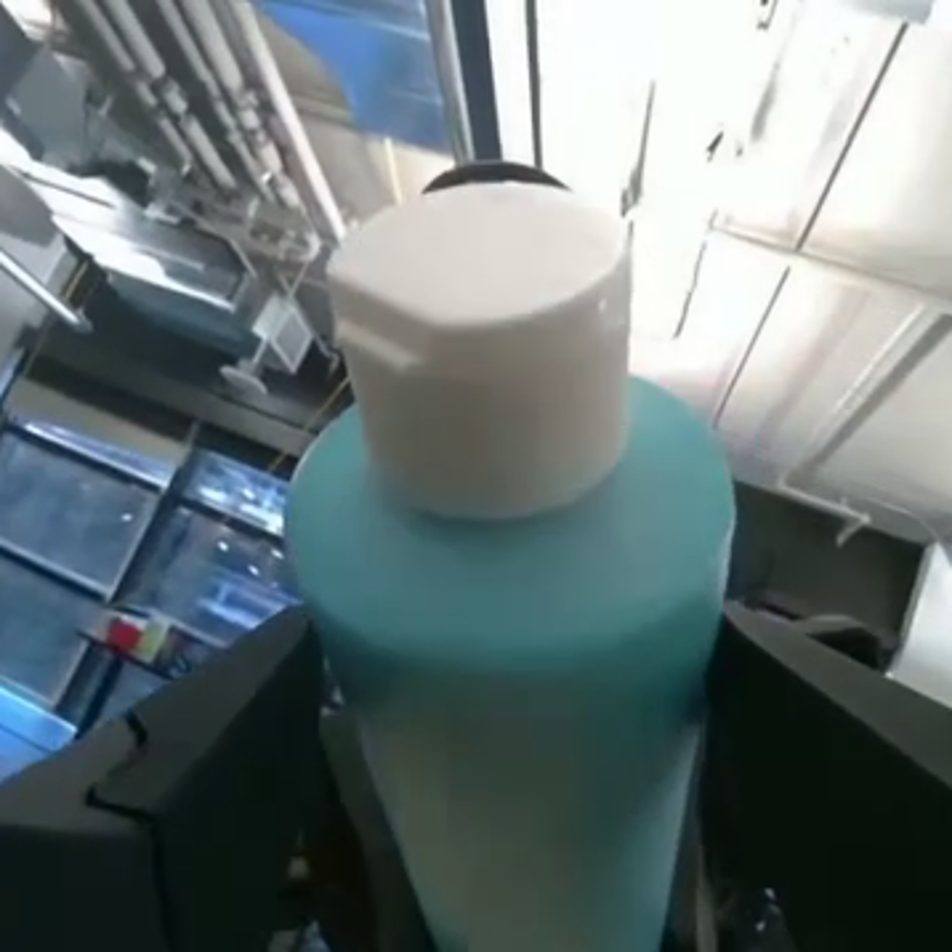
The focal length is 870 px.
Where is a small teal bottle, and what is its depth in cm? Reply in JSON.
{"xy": [514, 514], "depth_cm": 8.2}
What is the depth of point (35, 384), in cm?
509.8
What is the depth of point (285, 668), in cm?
8.6
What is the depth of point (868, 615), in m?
4.501
